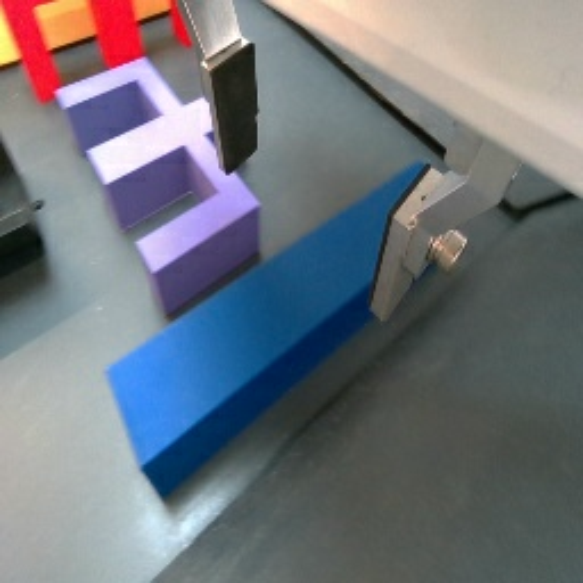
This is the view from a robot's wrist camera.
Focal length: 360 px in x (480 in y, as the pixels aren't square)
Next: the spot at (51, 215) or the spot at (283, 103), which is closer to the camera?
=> the spot at (51, 215)
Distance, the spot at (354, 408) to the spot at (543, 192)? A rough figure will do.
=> 19 cm
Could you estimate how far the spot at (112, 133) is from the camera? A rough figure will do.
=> 27 cm
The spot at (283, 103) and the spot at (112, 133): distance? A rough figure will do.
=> 14 cm
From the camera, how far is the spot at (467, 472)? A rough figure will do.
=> 11 cm
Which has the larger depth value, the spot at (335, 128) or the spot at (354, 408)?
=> the spot at (335, 128)
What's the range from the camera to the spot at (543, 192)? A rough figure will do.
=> 24 cm
